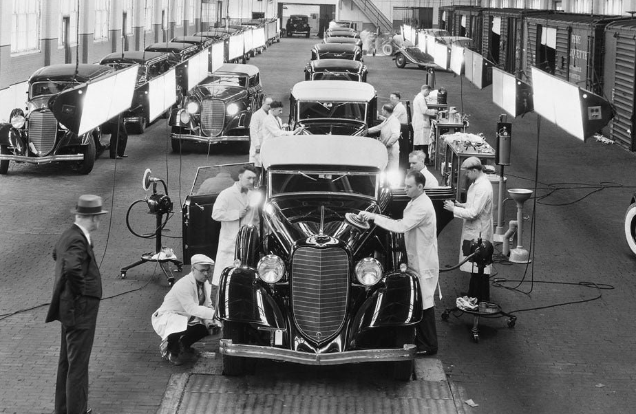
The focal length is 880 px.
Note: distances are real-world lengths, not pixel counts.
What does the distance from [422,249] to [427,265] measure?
0.53ft

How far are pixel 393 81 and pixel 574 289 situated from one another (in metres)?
26.0

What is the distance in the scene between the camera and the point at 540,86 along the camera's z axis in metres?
12.2

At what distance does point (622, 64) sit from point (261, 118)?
440 inches

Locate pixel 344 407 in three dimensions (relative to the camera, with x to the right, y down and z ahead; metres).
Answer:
(0.23, 1.71, 7.48)

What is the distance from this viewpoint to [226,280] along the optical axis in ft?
26.7

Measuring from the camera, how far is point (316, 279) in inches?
309

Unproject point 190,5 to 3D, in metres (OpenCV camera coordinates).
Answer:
(-8.64, -13.67, 59.33)

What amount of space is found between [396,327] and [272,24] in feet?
159

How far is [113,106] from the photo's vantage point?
11.8 metres

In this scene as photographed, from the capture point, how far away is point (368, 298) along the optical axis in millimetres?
8043

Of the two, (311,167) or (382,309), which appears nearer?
(382,309)

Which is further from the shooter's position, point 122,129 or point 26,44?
point 26,44

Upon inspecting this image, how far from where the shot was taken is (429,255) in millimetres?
8703

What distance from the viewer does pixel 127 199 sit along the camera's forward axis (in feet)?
50.6

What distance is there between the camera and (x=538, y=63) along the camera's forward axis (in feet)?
100

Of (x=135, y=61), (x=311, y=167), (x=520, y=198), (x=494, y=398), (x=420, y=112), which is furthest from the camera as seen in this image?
(x=135, y=61)

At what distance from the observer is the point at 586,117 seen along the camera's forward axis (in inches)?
405

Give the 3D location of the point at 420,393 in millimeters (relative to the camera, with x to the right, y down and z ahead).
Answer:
(910, 1653, 7778)

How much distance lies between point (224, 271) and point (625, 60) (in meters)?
16.5

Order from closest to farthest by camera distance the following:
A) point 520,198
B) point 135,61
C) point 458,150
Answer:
point 520,198, point 458,150, point 135,61

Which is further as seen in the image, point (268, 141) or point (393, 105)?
point (393, 105)

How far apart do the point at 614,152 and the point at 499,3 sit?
34.3m
